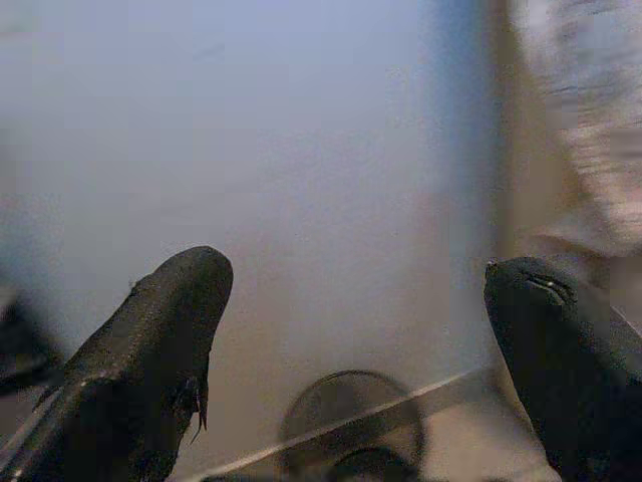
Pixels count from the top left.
[INFO] the spot at pixel column 272, row 123 camera range: 50.8 cm
[INFO] the spot at pixel column 288, row 399 range from camera: 77.7 cm
[INFO] the spot at pixel column 157, row 109 observed depth: 46.6 cm
[INFO] the spot at pixel column 176, row 92 depth from viewpoint: 46.2 cm
